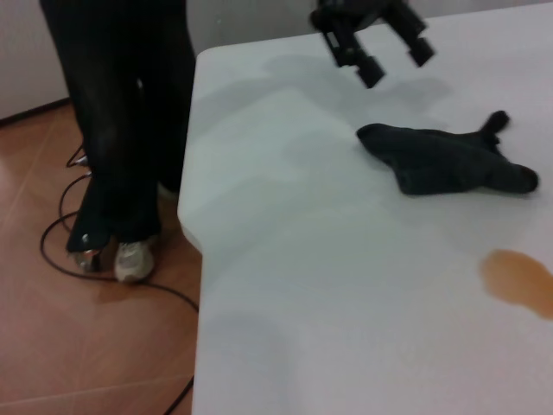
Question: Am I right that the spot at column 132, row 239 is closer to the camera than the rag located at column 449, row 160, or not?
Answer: Nope

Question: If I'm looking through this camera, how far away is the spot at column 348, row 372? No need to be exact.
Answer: 32 cm

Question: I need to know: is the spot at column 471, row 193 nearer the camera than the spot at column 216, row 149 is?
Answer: Yep

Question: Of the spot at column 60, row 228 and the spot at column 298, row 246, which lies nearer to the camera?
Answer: The spot at column 298, row 246

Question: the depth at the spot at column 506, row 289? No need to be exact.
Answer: 36 cm

